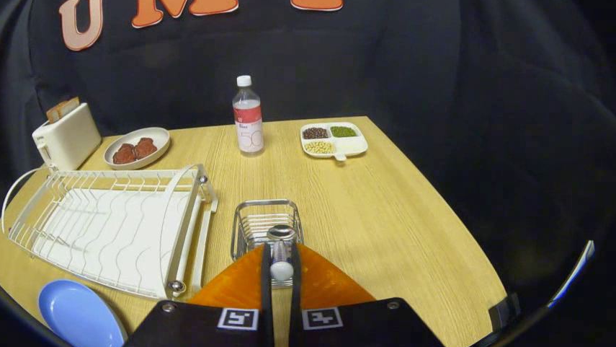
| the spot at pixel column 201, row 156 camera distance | 527 mm |
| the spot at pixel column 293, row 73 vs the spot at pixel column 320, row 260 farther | the spot at pixel column 293, row 73 |
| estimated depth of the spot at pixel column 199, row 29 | 515 mm |
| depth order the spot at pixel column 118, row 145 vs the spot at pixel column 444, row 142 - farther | the spot at pixel column 444, row 142 |
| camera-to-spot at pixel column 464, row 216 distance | 792 mm |
